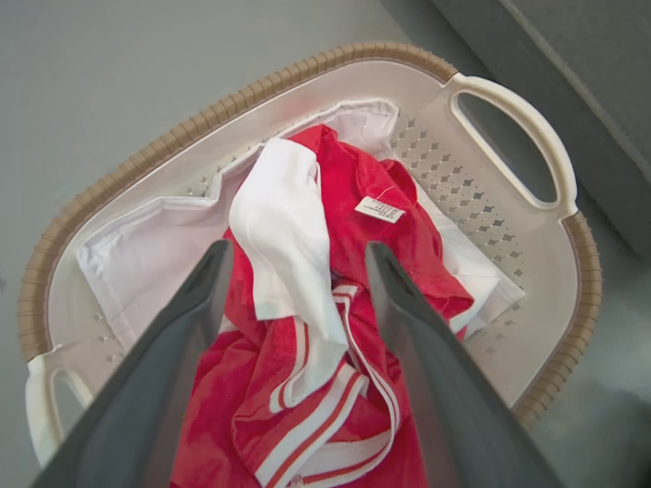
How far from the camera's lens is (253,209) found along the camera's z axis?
0.177 metres

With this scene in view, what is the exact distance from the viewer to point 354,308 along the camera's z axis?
198 mm

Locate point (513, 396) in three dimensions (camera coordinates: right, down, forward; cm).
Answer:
(10.0, 8.1, 18.6)

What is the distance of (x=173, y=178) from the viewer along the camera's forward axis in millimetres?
196

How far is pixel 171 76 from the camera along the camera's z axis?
32.7 cm

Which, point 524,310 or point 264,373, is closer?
point 264,373

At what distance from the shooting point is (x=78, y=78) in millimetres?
304

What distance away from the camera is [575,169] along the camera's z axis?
356mm

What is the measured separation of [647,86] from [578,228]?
14.5 cm

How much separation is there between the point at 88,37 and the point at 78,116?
0.317 ft

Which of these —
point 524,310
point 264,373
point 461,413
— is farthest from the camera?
point 524,310

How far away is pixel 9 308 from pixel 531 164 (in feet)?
1.835

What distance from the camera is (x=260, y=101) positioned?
8.05 inches

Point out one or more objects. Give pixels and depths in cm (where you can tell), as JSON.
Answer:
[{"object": "basket", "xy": [181, 128]}, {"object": "clothing", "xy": [377, 184], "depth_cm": 21.3}]

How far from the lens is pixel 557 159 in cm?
20.2

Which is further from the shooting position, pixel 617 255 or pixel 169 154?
pixel 617 255

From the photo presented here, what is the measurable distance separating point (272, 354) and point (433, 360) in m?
0.115

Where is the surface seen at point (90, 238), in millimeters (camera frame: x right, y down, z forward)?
(-128, -3, 167)
